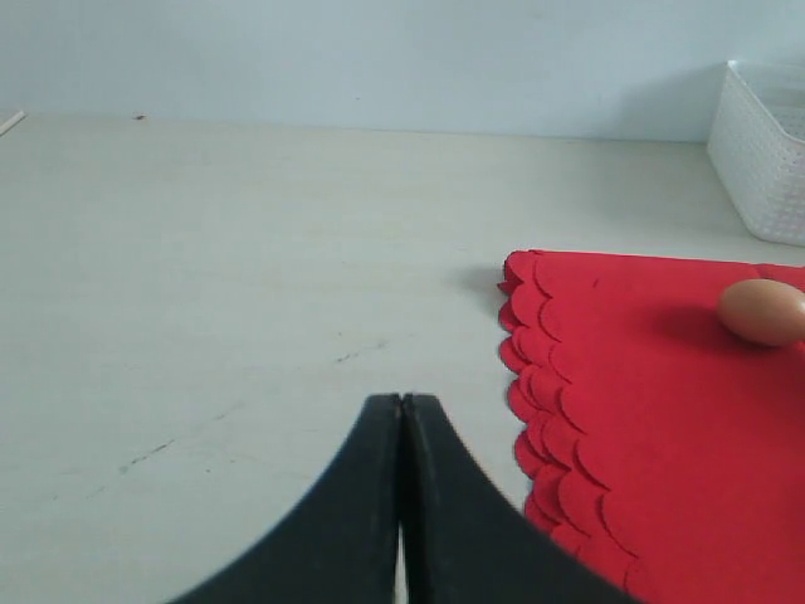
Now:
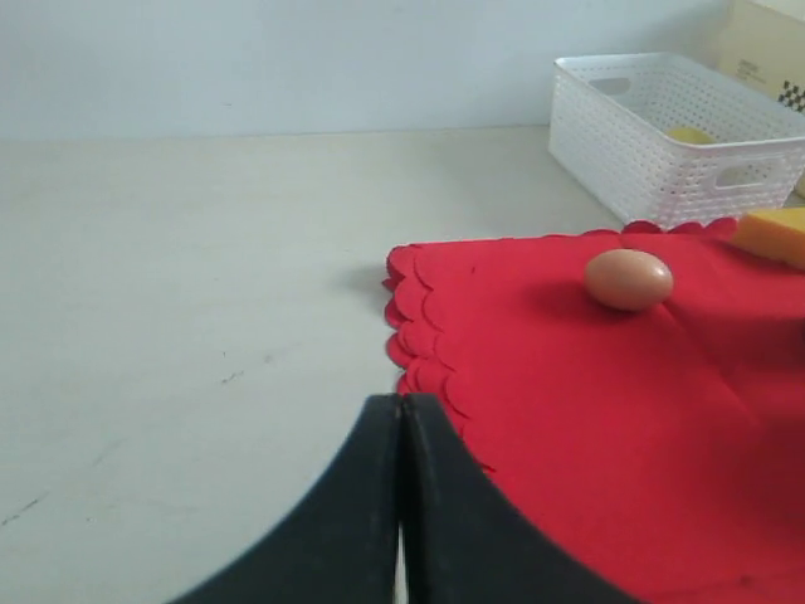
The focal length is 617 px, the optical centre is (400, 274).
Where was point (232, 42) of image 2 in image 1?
[374, 38]
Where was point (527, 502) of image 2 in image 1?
[640, 530]
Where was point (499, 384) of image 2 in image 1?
[617, 403]
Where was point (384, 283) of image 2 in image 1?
[500, 286]
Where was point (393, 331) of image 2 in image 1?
[506, 335]
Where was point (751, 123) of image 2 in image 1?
out of view
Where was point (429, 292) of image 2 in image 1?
[547, 300]
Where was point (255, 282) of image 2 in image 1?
[374, 270]
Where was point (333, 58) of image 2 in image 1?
[470, 59]
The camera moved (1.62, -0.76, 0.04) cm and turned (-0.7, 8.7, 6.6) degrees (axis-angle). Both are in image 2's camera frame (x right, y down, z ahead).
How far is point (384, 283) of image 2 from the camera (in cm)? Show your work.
Match in image 1: (500, 286)
Lens distortion: small
With the camera's turn undone = (500, 286) rotated by (0.7, -8.7, -6.6) degrees = (406, 272)
Parallax in x = 406 - 384 = 22 px
Pixels from centre = 406 - 400 = 6 px
Depth = (focal length * move right - pixels from centre * move ahead) / parallax = (617 * 1.62 - 6 * 0.04) / 22 = (999.54 - 0.24) / 22 = 999.3 / 22 = 45.4 cm
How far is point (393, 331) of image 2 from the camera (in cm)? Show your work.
Match in image 1: (506, 335)
Lens distortion: small
With the camera's turn undone = (506, 335) rotated by (0.7, -8.7, -6.6) degrees = (417, 320)
Parallax in x = 417 - 393 = 24 px
Pixels from centre = 417 - 400 = 17 px
Depth = (focal length * move right - pixels from centre * move ahead) / parallax = (617 * 1.62 - 17 * 0.04) / 24 = (999.54 - 0.68) / 24 = 998.86 / 24 = 41.6 cm
